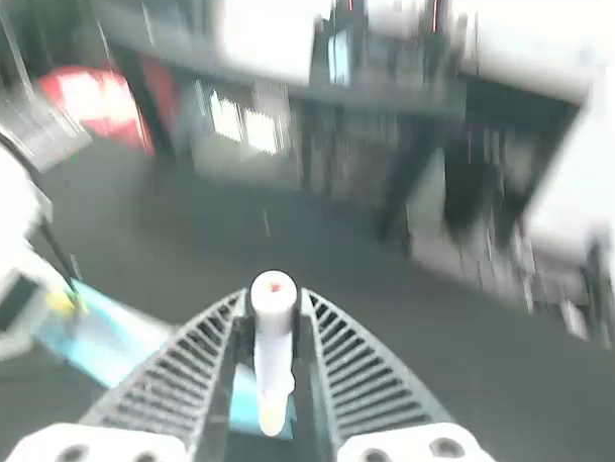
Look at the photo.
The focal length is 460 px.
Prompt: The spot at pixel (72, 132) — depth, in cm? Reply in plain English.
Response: Seen from the camera, the spot at pixel (72, 132) lies at a depth of 71.7 centimetres.

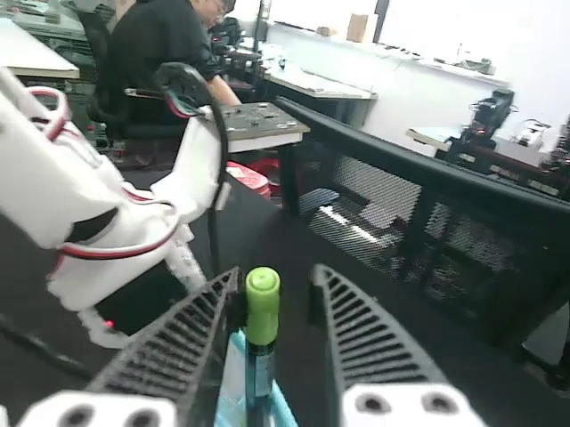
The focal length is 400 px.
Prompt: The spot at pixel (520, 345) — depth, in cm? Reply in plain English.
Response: Seen from the camera, the spot at pixel (520, 345) lies at a depth of 56.5 centimetres.

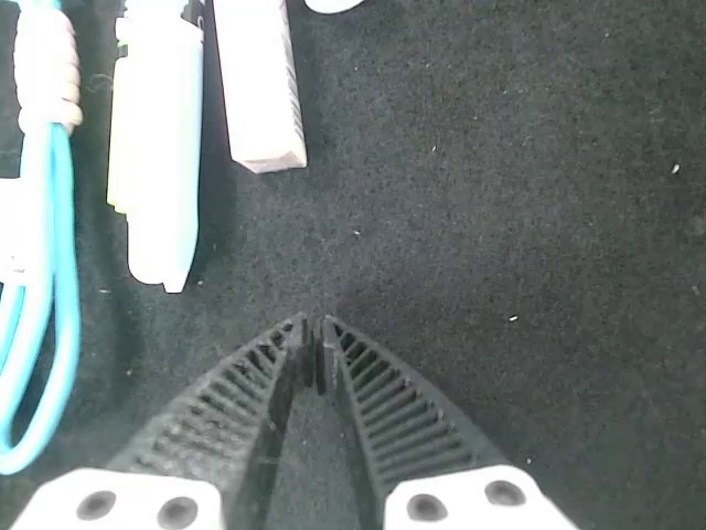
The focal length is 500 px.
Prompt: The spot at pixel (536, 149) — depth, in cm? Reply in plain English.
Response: Seen from the camera, the spot at pixel (536, 149) lies at a depth of 13.8 centimetres.

